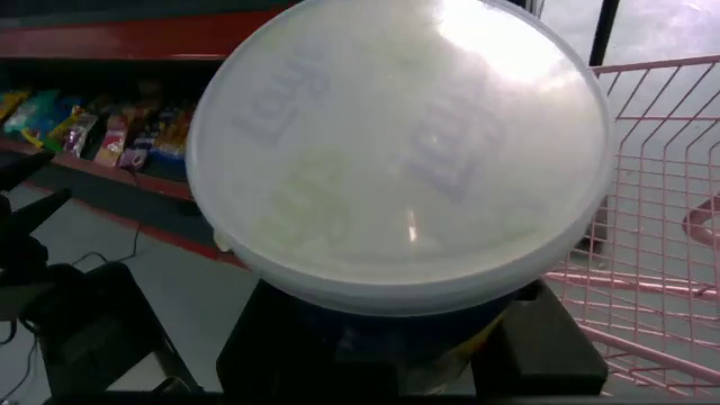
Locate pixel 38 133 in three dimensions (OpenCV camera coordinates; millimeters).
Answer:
(-1053, -231, 1219)

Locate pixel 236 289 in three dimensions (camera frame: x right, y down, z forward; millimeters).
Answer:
(-408, 296, 1255)

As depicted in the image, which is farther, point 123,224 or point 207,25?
point 123,224

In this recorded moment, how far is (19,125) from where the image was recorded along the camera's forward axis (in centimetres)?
129.0

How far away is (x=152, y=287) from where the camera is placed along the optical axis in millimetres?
1391

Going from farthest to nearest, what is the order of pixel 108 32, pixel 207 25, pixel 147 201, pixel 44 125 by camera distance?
pixel 147 201 → pixel 44 125 → pixel 108 32 → pixel 207 25

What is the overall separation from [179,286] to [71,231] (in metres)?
0.81

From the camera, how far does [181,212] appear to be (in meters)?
1.40

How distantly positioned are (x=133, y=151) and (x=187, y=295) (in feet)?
1.87

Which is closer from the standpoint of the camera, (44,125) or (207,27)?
(207,27)

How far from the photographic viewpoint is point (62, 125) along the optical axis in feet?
3.88

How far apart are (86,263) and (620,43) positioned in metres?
2.31

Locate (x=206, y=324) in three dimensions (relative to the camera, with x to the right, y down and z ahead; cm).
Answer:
(-50.2, 40.7, 123.2)

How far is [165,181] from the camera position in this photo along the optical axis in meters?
0.91

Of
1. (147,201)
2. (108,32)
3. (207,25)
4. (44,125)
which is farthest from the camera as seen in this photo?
(147,201)

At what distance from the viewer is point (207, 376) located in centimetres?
113.6

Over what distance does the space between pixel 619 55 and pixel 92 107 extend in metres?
1.83

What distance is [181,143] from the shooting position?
91.4 cm

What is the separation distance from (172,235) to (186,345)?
40.8 centimetres

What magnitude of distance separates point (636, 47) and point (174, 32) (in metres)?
1.57

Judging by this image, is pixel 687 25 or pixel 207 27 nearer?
pixel 207 27

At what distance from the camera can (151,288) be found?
139.3 centimetres

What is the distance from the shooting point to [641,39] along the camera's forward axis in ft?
4.34
